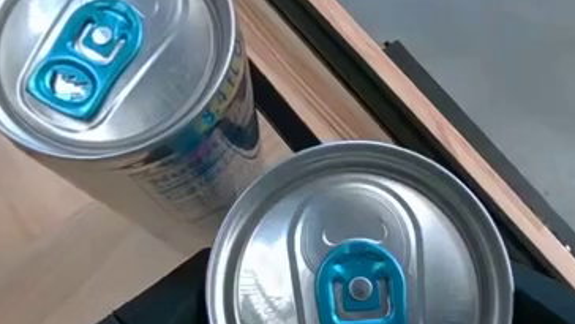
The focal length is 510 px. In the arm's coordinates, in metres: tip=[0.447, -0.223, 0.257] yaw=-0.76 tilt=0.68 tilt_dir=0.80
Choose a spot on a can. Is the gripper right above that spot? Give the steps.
Can: pixel (354, 297)
Going straight down, the gripper lands at: (362, 268)
Offset right in the image ≈ -0.003 m
Offset up in the image ≈ -0.008 m
Image right, in the arm's axes = (cos(yaw), sin(yaw)) = (cos(-0.76), sin(-0.76)) = (0.725, -0.689)
Image up, in the arm's axes = (-sin(yaw), cos(yaw)) = (0.689, 0.725)
Move = offset right * image right + offset up * image up = -0.003 * (0.725, -0.689) + (-0.008) * (0.689, 0.725) = (-0.008, -0.004) m
New position = tip + move = (0.447, -0.223) + (-0.008, -0.004) = (0.439, -0.227) m
Length of the move = sqrt((-0.008)^2 + (-0.004)^2) = 0.009 m
Lined up (within 0.02 m)? 0.009 < 0.02, so yes
